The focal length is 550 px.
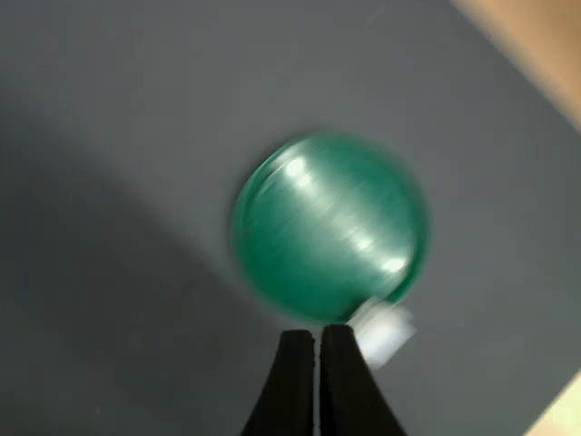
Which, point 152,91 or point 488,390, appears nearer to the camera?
point 152,91

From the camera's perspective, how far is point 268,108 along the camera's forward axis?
24.2 cm

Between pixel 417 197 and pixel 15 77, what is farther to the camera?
pixel 417 197

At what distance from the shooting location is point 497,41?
0.259 m

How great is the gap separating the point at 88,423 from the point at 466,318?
17.8 centimetres

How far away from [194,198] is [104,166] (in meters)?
0.039

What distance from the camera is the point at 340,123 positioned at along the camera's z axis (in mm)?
248

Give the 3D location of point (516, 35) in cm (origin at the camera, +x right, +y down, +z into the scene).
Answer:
(10.6, -8.5, 26.1)

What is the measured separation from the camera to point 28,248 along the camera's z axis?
0.229m

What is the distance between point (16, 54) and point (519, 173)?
22.7cm

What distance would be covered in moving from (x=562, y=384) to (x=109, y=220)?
233 mm

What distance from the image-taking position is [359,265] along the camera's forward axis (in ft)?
0.828

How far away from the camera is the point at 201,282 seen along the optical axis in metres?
0.243

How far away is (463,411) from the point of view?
27.1 cm

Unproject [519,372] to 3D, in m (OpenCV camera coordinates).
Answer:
(0.113, 0.077, 0.275)

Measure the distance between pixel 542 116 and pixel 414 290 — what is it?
0.337 feet

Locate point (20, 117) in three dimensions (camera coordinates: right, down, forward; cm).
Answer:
(-10.9, -4.0, 22.4)

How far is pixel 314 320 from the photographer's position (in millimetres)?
252

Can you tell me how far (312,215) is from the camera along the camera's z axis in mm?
247

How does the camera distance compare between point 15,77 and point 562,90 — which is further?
point 562,90

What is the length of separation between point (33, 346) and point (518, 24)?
26.0 cm
